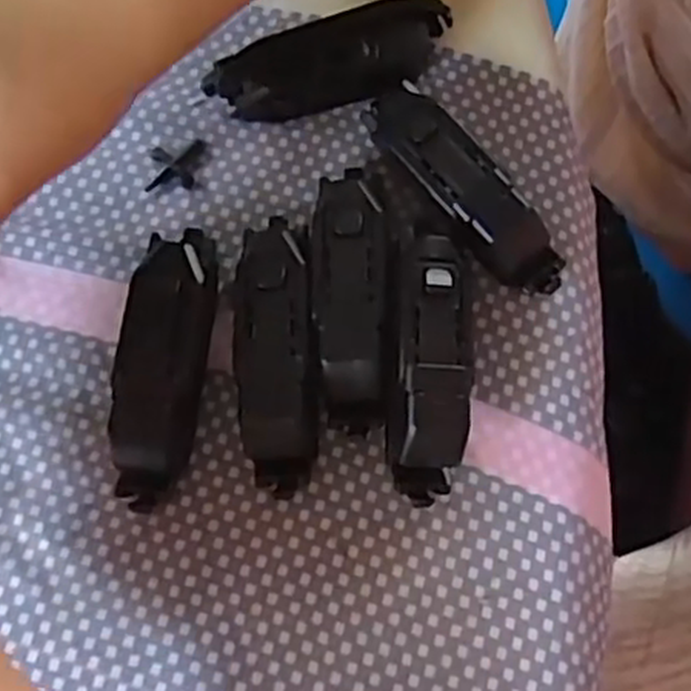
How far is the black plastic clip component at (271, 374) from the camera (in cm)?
25.2
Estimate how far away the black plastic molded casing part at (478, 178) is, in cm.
26.5
